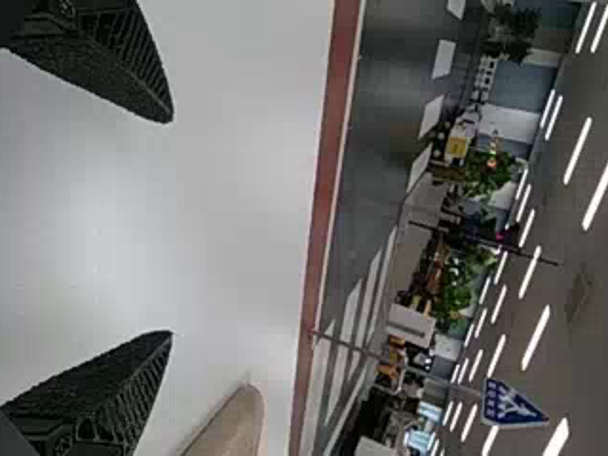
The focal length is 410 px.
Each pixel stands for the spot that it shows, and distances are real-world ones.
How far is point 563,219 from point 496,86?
213.49 inches

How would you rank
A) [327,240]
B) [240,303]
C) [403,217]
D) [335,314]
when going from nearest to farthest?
1. [240,303]
2. [327,240]
3. [335,314]
4. [403,217]

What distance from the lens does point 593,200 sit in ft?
17.31

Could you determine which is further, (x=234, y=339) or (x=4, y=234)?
(x=234, y=339)

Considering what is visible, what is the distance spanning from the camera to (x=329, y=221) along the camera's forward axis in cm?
327.8

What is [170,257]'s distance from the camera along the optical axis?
0.30m

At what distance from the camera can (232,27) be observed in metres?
0.29

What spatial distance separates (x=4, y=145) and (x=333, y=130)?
2.72 m

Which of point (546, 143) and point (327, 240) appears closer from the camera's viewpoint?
point (327, 240)

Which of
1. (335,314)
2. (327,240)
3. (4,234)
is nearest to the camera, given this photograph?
(4,234)

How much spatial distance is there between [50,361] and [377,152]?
13.082 feet

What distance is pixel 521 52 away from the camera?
33.951ft

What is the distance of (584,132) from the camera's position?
6.81 meters

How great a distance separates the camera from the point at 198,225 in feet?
1.05

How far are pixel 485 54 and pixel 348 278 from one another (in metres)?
9.31

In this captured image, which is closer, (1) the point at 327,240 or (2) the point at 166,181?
(2) the point at 166,181

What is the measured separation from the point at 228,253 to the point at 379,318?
6.98m

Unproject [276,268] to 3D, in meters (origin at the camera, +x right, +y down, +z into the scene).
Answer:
(-0.031, 0.047, 0.480)

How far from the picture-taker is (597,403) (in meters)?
3.64

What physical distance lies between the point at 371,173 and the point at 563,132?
22.949 feet

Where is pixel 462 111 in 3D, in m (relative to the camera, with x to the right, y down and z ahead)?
(3.880, -2.858, 9.745)

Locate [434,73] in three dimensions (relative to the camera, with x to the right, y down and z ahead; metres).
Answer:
(1.826, -2.172, 5.615)

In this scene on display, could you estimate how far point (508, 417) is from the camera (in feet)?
9.89
